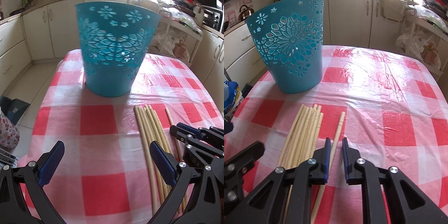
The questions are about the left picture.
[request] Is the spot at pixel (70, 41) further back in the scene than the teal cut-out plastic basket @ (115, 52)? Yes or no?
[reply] Yes
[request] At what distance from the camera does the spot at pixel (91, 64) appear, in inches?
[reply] 5.8 inches
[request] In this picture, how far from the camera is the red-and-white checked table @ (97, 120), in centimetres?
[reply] 16.6 centimetres
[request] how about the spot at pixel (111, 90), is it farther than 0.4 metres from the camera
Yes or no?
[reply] No
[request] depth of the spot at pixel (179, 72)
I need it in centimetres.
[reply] 31.6 centimetres
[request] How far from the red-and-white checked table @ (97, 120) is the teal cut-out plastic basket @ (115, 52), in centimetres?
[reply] 10.6 centimetres
